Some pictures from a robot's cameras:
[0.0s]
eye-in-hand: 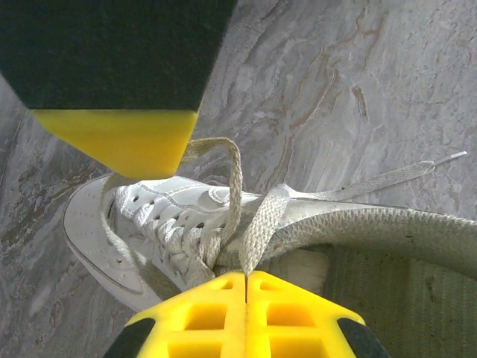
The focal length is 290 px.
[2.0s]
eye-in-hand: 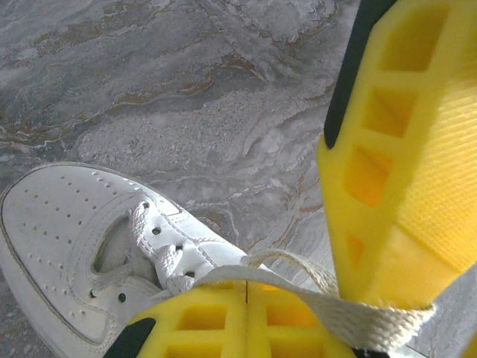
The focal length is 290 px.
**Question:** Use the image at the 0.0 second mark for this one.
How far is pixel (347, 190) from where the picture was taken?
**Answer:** 187 millimetres

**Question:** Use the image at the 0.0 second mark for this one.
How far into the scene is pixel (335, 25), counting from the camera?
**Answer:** 218 millimetres

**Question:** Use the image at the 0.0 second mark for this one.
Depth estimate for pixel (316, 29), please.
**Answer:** 223 millimetres

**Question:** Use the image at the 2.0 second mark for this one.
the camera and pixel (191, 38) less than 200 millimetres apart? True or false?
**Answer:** false

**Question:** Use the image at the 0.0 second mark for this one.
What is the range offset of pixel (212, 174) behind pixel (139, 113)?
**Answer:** 167 millimetres

